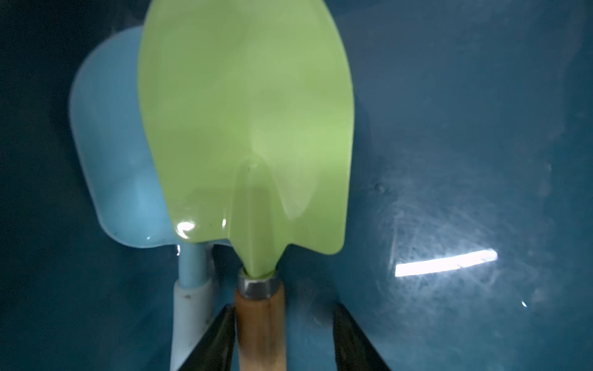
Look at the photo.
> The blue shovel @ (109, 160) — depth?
78 mm
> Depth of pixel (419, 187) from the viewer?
76 mm
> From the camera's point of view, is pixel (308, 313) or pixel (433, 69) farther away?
pixel (308, 313)
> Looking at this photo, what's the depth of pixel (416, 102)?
67 mm
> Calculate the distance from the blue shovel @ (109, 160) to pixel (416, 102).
110 mm
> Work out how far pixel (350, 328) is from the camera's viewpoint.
74 mm
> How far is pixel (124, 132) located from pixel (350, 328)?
106 mm
